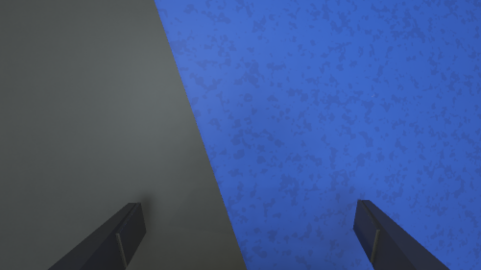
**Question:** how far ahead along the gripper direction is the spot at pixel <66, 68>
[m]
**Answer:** 0.021 m

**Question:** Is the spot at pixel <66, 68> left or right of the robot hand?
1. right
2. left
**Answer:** 2. left

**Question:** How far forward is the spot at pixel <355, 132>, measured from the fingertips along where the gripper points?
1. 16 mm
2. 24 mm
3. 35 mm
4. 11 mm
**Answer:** 3. 35 mm

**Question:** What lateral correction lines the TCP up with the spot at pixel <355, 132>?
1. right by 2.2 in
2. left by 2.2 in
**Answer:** 1. right by 2.2 in

